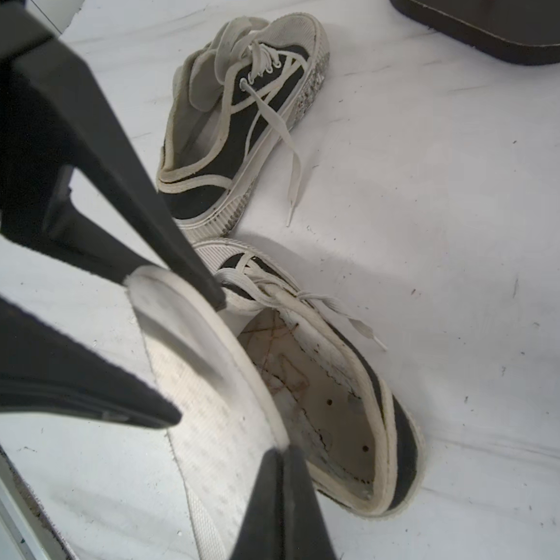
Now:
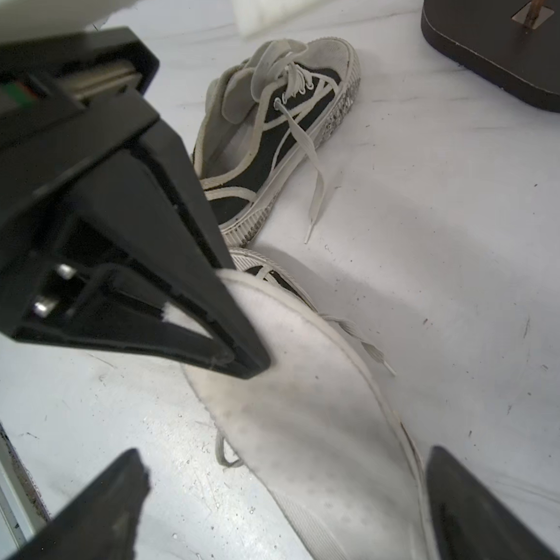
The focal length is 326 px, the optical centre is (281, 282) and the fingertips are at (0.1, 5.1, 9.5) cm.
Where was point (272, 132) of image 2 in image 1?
[241, 115]
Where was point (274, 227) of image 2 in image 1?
[255, 213]
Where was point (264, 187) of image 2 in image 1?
[240, 173]
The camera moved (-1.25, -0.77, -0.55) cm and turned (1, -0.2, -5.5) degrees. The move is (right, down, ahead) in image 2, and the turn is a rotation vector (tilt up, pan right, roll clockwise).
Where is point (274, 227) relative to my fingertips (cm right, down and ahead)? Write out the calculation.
In image 1: (255, 213)
Lens distortion: small, but non-square pixels can throw off triangulation
Depth by eye: about 33.0 cm
Right of the camera: about -0.7 cm
Down from the camera: about -5.2 cm
Offset = (right, down, depth) - fingertips = (-0.7, -5.2, 33.0) - (0.1, 5.1, 9.5) = (-0.8, -10.3, 23.5) cm
Would the fingertips close on that exact spot? no
